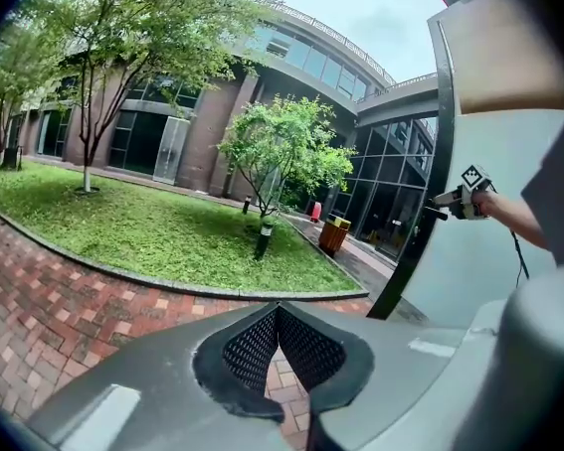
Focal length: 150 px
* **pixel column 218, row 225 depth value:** 270.0 cm
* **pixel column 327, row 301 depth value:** 162.6 cm
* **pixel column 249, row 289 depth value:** 136.2 cm
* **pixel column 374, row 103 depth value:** 465.8 cm
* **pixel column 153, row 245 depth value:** 138.7 cm
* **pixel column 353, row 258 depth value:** 340.6 cm
